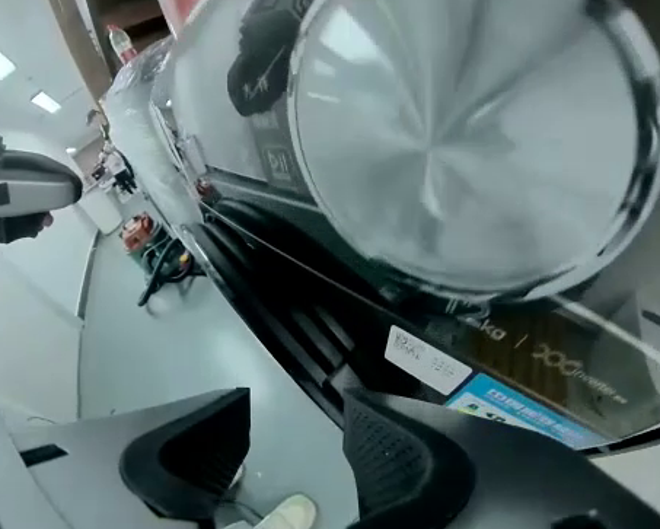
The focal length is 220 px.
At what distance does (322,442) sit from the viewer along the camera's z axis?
1.941 ft

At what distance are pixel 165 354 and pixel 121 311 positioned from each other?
2.322ft

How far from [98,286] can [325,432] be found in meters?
2.34

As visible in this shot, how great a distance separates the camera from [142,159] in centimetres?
57.9

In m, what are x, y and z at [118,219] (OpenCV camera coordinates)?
(-2.961, -0.708, 2.285)

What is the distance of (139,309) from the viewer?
1.14m

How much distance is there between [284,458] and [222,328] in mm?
645

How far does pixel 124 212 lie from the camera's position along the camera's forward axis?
8.291ft

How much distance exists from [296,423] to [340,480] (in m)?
0.24

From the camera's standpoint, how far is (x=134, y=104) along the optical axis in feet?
1.40

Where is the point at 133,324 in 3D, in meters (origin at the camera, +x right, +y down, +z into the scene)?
(-1.260, 0.373, 1.058)

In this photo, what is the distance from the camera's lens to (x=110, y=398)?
0.72 metres

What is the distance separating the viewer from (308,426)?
2.082 ft

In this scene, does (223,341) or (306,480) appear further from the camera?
(223,341)

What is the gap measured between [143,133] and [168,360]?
1.01 meters

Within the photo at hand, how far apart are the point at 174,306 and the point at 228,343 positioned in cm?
51.7

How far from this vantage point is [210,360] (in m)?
0.85

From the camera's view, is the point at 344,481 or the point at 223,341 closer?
the point at 344,481

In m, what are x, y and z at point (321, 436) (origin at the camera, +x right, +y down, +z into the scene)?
(-0.015, 0.566, 0.606)

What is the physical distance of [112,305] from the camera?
1.21 meters
